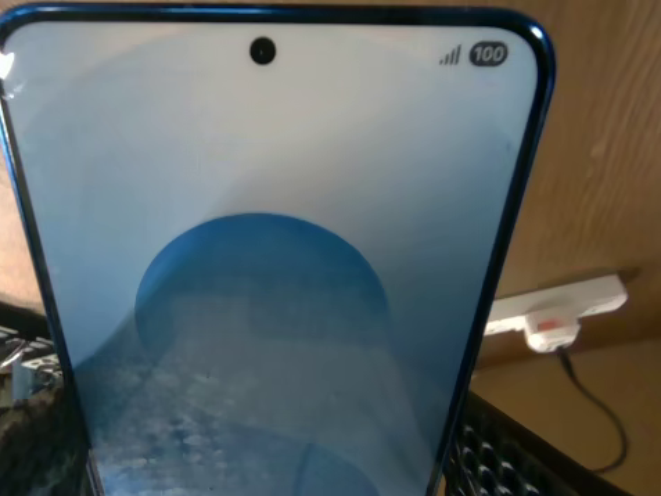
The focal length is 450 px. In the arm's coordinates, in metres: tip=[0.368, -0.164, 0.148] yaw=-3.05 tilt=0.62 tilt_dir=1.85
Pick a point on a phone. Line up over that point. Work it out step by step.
Phone: at (269, 154)
Where the gripper would land: (267, 409)
Error right in the picture: about 0.003 m
Error up in the picture: about 0.049 m
Picture right, in the arm's axes = (cos(yaw), sin(yaw)) = (cos(-3.05), sin(-3.05)) = (-0.996, -0.091)
Picture up, in the arm's axes = (-sin(yaw), cos(yaw)) = (0.091, -0.996)
Move = error right * picture right + error up * picture up = 0.003 * (-0.996, -0.091) + 0.049 * (0.091, -0.996) = (0.001, -0.049) m
Target = tip + move = (0.368, -0.164) + (0.001, -0.049) = (0.369, -0.213) m
Distance to move = sqrt(0.001^2 + (-0.049)^2) = 0.049 m
Lined up before the move (within 0.02 m)? 0.049 >= 0.02, so no
